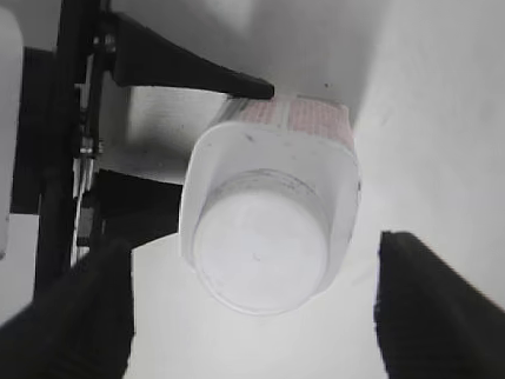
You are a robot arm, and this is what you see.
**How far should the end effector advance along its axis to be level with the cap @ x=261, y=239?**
3.7 centimeters.

